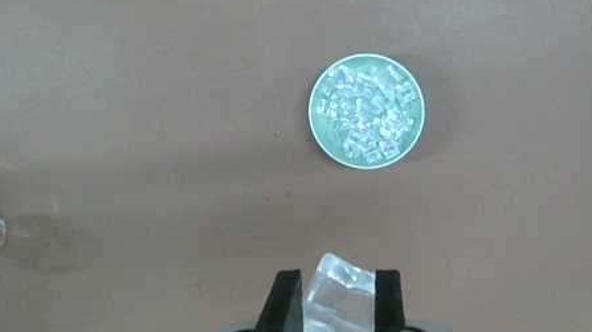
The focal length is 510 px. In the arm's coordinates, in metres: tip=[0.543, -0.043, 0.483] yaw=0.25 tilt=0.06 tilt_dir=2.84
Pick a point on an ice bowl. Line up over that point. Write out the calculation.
Ice bowl: pixel (367, 110)
Spot straight below the gripper: (341, 282)
Gap right in the image ≈ -0.011 m, after correcting for the viewing angle (in raw pixels, the point is right of the landing spot)
Gap up in the image ≈ 0.022 m
Image right, in the arm's axes = (cos(yaw), sin(yaw)) = (cos(0.25), sin(0.25)) = (0.969, 0.247)
Image up, in the arm's axes = (-sin(yaw), cos(yaw)) = (-0.247, 0.969)
Move = gap right × image right + gap up × image up = -0.011 × (0.969, 0.247) + 0.022 × (-0.247, 0.969) = (-0.016, 0.019) m
Target = tip + move = (0.543, -0.043) + (-0.016, 0.019) = (0.527, -0.024) m
Length of the move = √((-0.016)² + 0.019²) = 0.025 m
Already lined up (within 0.02 m)? 0.025 ≥ 0.02, so no
